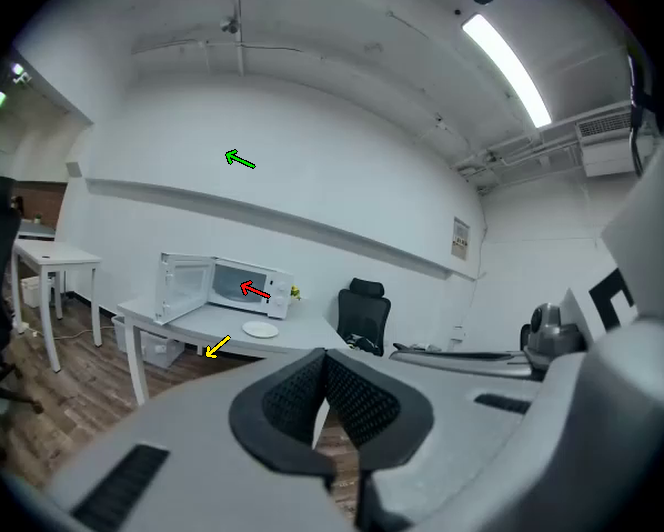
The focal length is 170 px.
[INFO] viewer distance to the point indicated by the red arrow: 0.85 metres.
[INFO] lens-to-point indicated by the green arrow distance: 1.18 metres.
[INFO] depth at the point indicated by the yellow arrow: 1.30 metres.
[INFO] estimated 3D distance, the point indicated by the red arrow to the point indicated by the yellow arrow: 1.17 metres.
